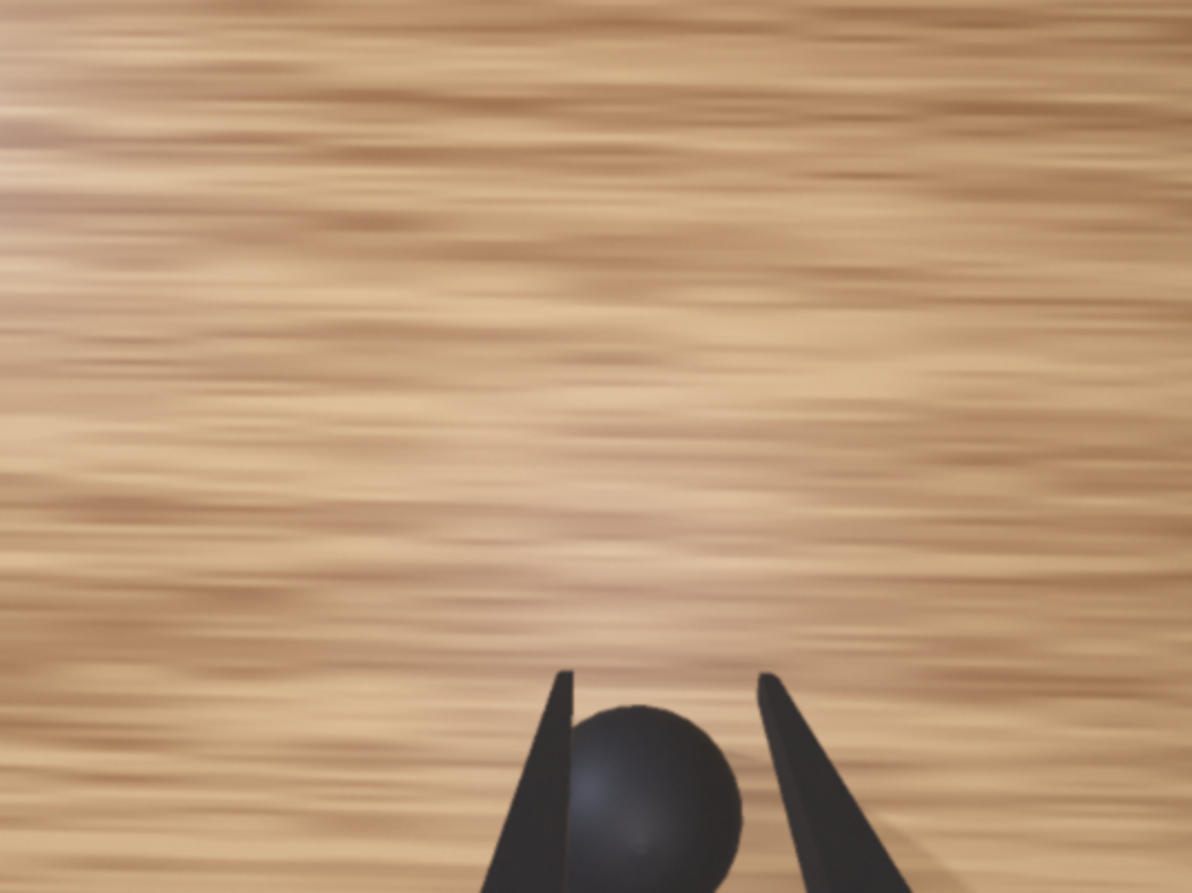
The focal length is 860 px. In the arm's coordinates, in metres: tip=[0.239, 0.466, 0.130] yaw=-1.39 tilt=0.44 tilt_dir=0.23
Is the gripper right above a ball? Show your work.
Ball: pixel (648, 816)
Where the gripper would land: (647, 631)
Offset right in the picture ≈ -0.001 m
Offset up in the picture ≈ -0.025 m
Picture right, in the arm's axes = (cos(yaw), sin(yaw)) = (cos(-1.39), sin(-1.39)) = (0.180, -0.984)
Picture up, in the arm's axes = (-sin(yaw), cos(yaw)) = (0.984, 0.180)
Move = offset right × picture right + offset up × picture up = -0.001 × (0.180, -0.984) + (-0.025) × (0.984, 0.180) = (-0.025, -0.004) m
New position = tip + move = (0.239, 0.466) + (-0.025, -0.004) = (0.214, 0.462) m
Length of the move = √((-0.025)² + (-0.004)²) = 0.025 m
Lined up (within 0.02 m)? 0.025 ≥ 0.02, so no
